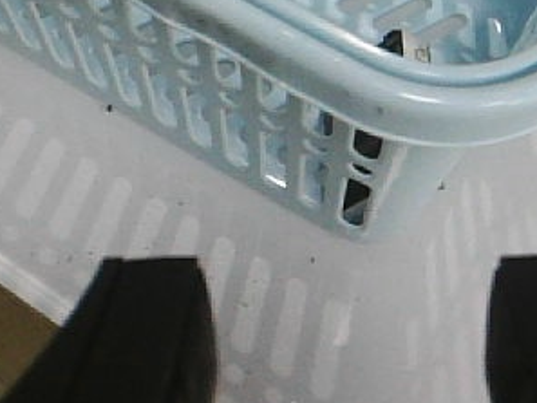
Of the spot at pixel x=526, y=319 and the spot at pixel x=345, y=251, the spot at pixel x=526, y=319 is higher.
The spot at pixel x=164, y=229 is 0 cm above the table.
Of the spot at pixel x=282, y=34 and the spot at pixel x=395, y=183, the spot at pixel x=395, y=183 is lower.
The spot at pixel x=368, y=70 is 19 cm above the table.
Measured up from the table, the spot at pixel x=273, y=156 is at 4 cm.
